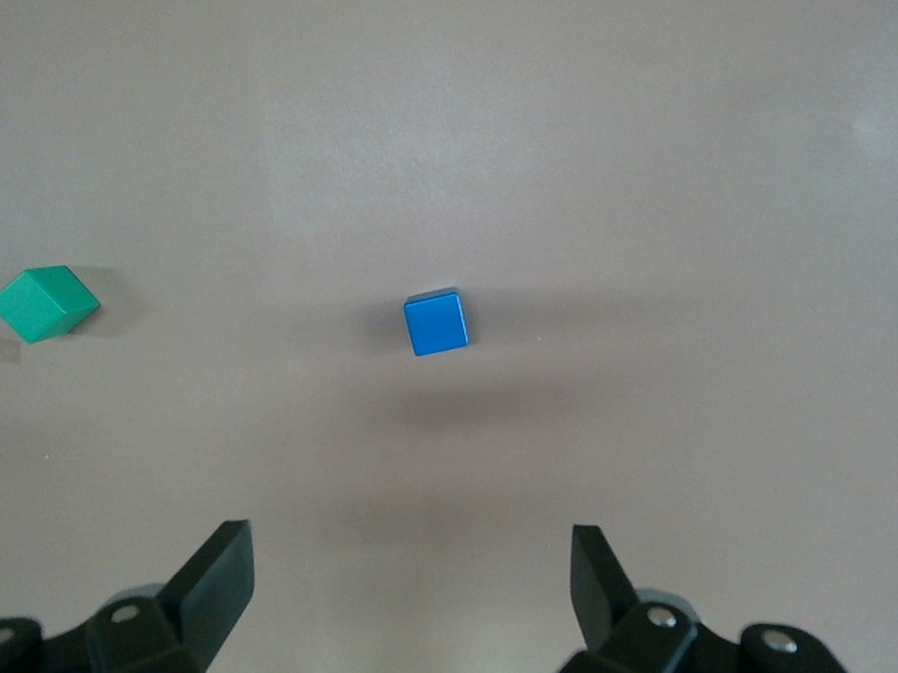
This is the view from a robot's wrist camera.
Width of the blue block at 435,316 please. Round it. 5cm
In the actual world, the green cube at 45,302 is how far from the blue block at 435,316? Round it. 34cm
